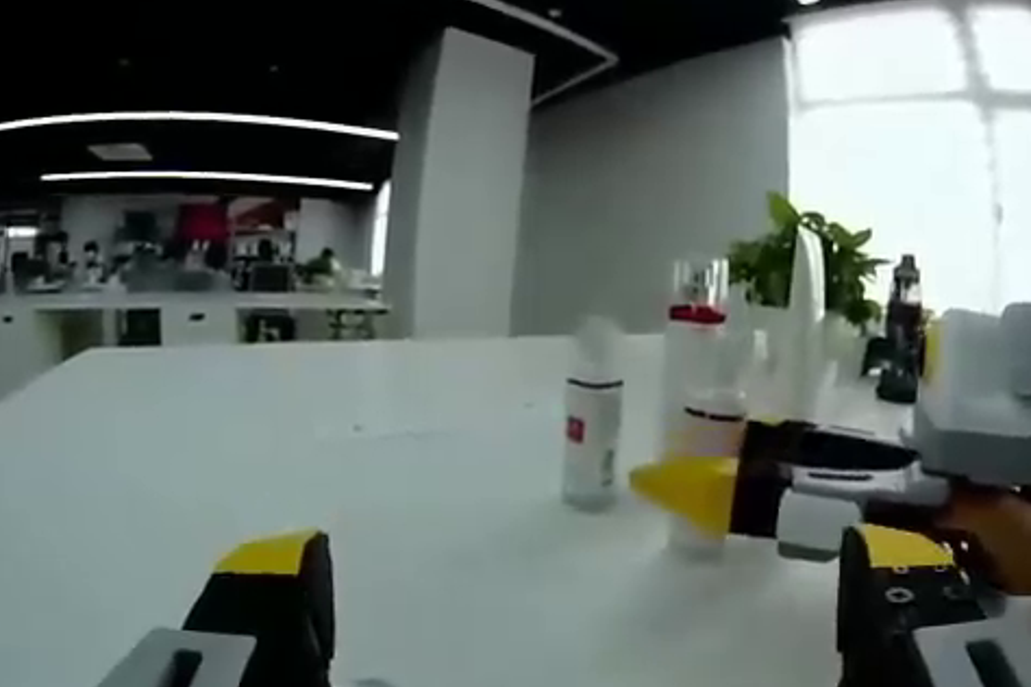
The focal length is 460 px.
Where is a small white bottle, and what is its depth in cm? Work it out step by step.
Pixel: (592, 385)
Edges: (567, 412), (621, 415)
Span in the image = sqrt((621 - 567)^2 + (415 - 412)^2) = 54 px
Actual span ≈ 3.4 cm
Depth = focal length * actual span / span in the image = 460 * 3.4 / 54 = 29.0 cm
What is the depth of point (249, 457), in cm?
28.6
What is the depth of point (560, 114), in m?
3.616
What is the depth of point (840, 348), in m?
0.832
